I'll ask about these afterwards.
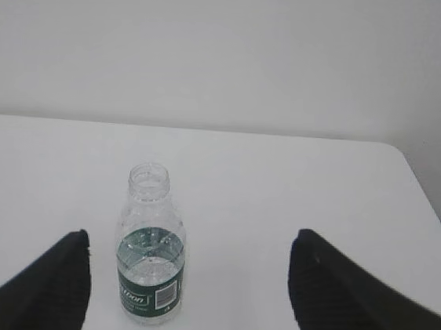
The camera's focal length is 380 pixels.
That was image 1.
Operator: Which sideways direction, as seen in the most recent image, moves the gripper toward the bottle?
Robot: left
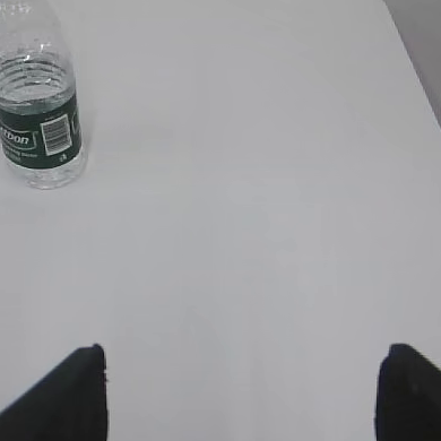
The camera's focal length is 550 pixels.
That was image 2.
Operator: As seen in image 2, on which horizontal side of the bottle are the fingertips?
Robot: right
